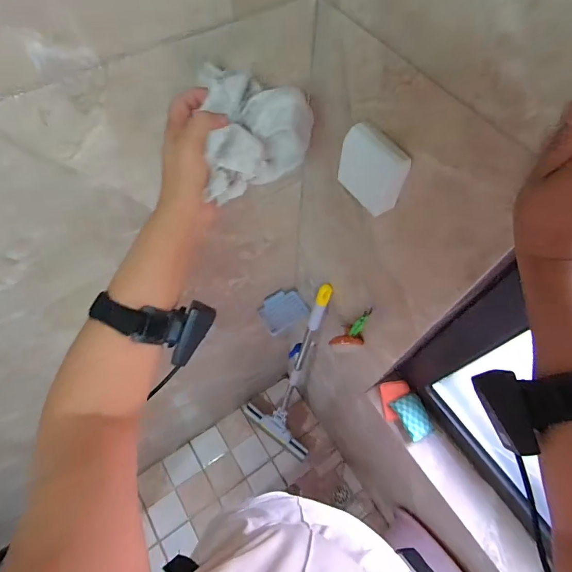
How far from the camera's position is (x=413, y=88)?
1.239 ft

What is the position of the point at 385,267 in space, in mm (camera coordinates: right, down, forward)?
(162, -31, 598)

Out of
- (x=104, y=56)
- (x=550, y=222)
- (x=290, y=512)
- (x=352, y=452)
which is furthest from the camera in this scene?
(x=352, y=452)

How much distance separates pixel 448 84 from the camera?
345 mm

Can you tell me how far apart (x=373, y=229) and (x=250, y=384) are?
134.2 cm

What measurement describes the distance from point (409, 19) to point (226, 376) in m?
1.58

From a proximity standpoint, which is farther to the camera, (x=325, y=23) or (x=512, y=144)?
(x=325, y=23)

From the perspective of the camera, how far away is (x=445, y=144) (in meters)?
0.38

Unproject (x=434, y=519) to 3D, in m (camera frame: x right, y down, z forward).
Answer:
(0.426, 0.669, 1.049)

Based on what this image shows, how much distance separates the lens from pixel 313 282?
914 mm

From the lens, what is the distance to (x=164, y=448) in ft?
5.41

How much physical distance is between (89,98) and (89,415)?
30.9cm

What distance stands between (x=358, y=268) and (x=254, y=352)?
1.12 meters

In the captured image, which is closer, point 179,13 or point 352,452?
point 179,13

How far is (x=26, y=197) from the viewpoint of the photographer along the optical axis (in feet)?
1.36

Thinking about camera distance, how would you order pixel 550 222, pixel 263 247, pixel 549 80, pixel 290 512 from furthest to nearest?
pixel 263 247 > pixel 290 512 > pixel 550 222 > pixel 549 80

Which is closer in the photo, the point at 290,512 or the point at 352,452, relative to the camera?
the point at 290,512

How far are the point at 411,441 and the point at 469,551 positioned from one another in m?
0.30

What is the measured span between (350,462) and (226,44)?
1.68 m

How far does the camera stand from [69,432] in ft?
1.02

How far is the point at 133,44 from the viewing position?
1.176 feet

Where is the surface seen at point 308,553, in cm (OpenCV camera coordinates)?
(2.0, 23.3, 32.0)

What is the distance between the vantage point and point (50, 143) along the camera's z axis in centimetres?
38.1
